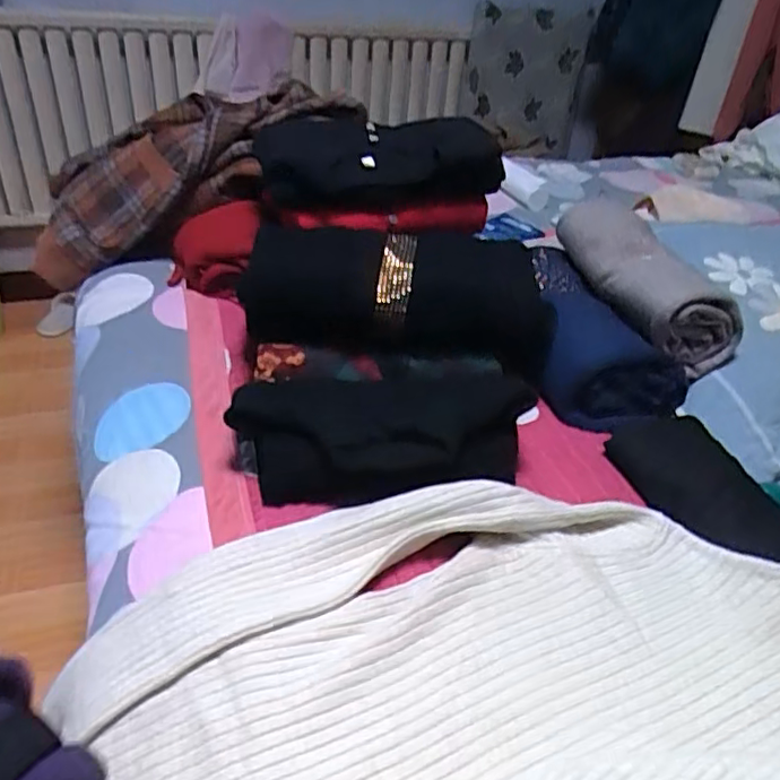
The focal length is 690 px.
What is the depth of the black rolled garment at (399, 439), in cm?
62.4
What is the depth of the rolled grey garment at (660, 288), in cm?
77.9
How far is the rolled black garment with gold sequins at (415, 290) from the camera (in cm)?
73.0
